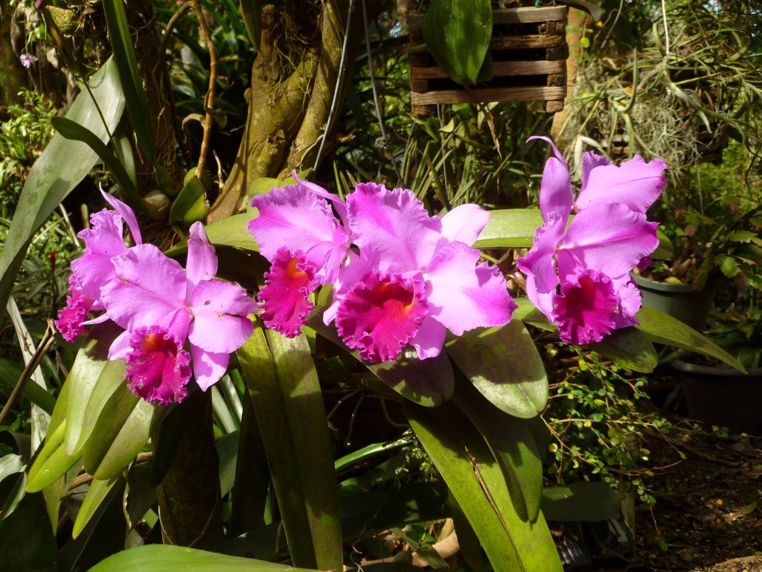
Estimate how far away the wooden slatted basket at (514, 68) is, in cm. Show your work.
Endpoints: (408, 61), (567, 61)
Physical size ≈ 24.5 cm
Size in pixels = 567 - 408 = 159 px
Focal length ≈ 620 px
Depth = focal length × physical size / size in pixels = 620 × 24.5 / 159 = 95.5 cm
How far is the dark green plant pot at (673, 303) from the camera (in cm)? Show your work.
Endpoints: (633, 278), (712, 291)
Physical size ≈ 27.5 cm
Size in pixels = √((712 - 633)² + (291 - 278)²) = 80 px
Depth = focal length × physical size / size in pixels = 620 × 27.5 / 80 = 213.1 cm
